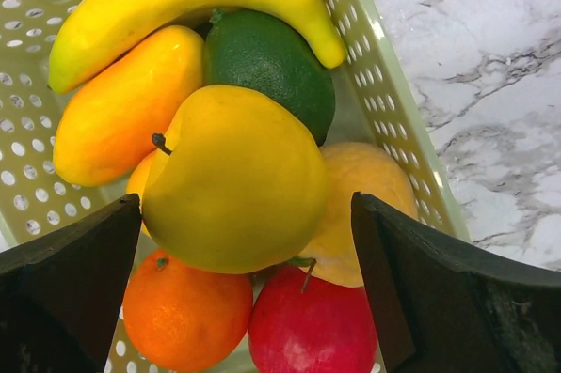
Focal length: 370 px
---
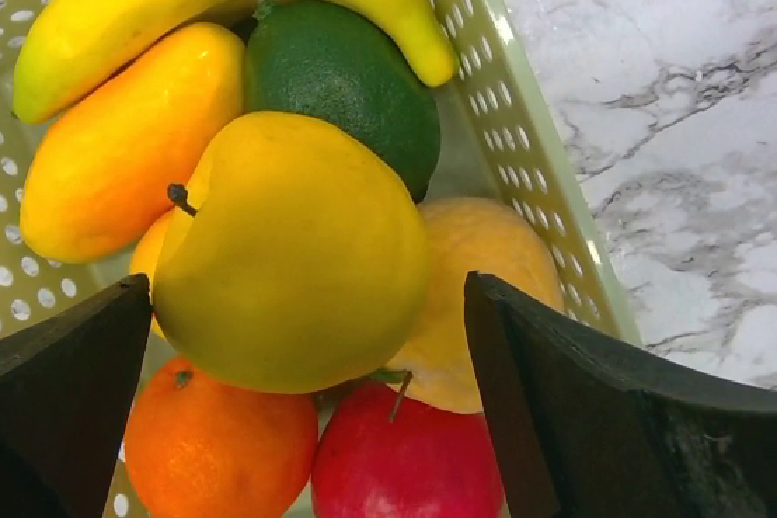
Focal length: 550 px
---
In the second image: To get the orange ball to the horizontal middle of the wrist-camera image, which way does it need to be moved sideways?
right
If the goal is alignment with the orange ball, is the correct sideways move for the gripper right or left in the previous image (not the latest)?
left
